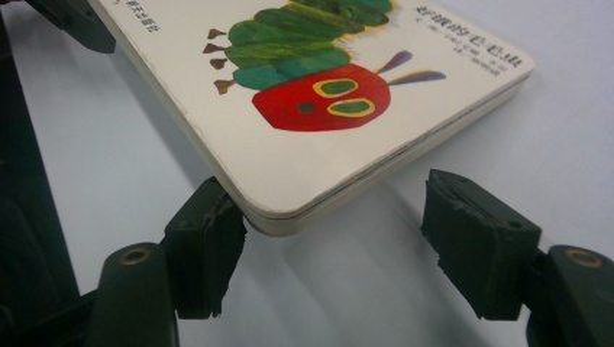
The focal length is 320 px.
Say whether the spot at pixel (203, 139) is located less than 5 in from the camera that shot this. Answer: yes
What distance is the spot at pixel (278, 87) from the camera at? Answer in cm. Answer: about 10 cm
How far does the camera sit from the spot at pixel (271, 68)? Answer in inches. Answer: about 4 in
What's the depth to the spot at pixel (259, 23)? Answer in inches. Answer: about 5 in
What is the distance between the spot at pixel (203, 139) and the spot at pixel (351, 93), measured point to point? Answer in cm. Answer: about 5 cm
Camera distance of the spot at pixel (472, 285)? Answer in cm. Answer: about 7 cm
